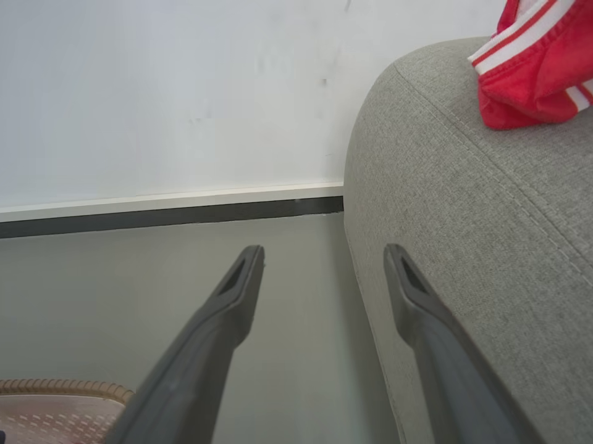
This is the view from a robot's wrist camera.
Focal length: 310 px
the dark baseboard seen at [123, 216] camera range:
59.6 cm
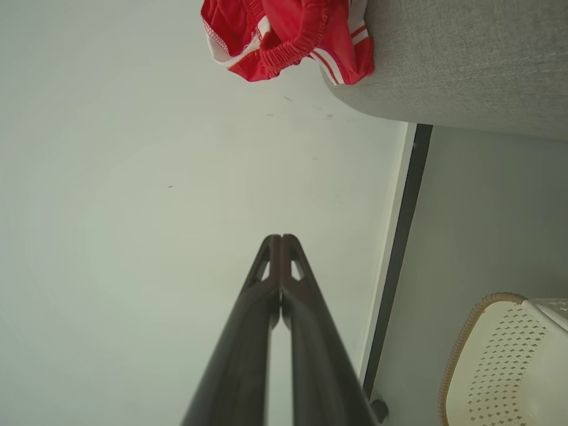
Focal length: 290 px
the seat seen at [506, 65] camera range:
15.9 cm
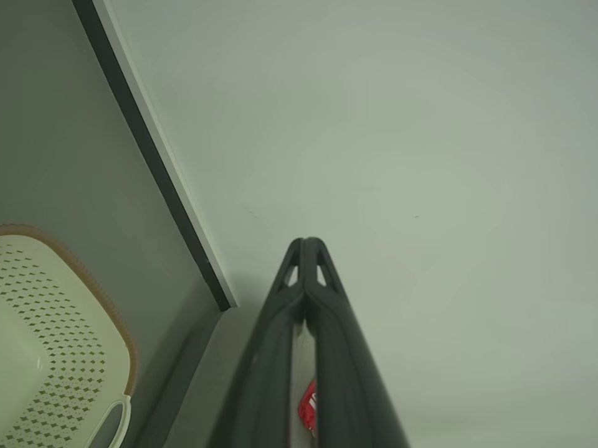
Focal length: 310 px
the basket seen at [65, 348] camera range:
42.6 cm
